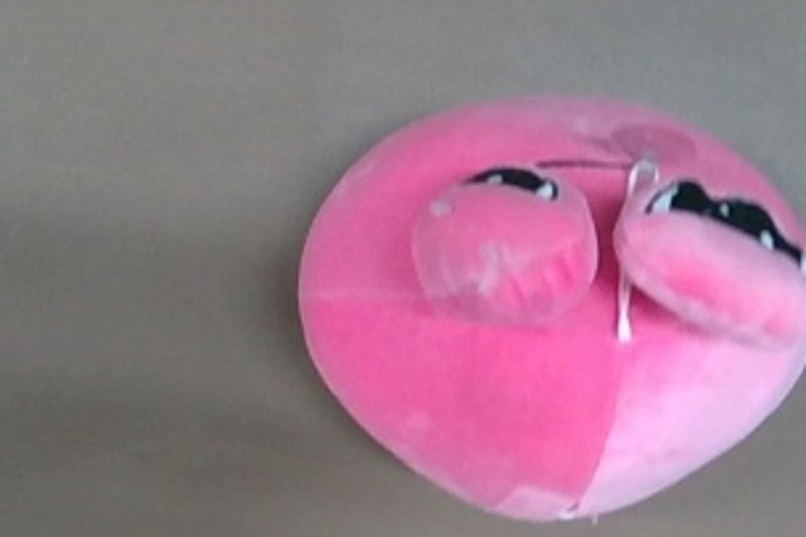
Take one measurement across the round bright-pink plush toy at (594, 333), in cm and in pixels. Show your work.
Real size ≈ 15.7 cm
Edge pixels: (394, 133), (714, 453)
Size in pixels = √((714 - 394)² + (453 - 133)²) = 453 px
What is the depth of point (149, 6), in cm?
43.4
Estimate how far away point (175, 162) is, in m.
0.444
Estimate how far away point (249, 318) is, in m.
0.454
